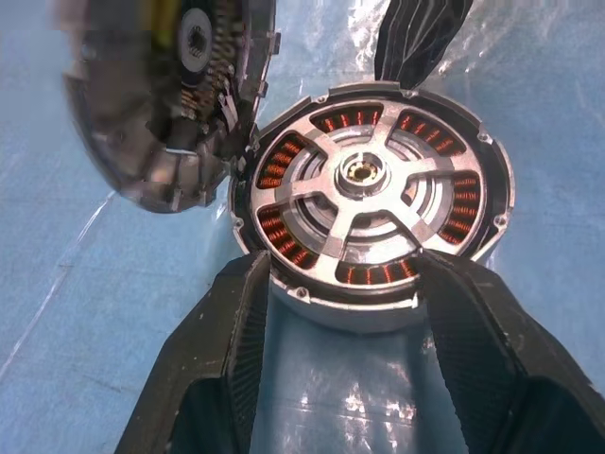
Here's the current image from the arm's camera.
Q1. Check which of the spot at pixel [391, 70] and the spoked rotor at [364, 180] is farther from the camera.
A1. the spot at pixel [391, 70]

Q2. What's the distance from my viewpoint to the spot at pixel [77, 276]? Say it as you would aloud.
A2. sixteen centimetres

Q3. The spot at pixel [194, 238] is how far from the camera? Say it as you would aloud.
A3. sixteen centimetres

Q4. Depth of the spot at pixel [390, 350] from the viewer? Say it as you would aloud.
A4. twelve centimetres

Q5. distance from camera to the spot at pixel [162, 313]? Say it as you would aloud.
A5. fifteen centimetres

Q6. the spot at pixel [182, 249] further from lens than the spot at pixel [441, 167]
Reply YES or NO.
A6. YES

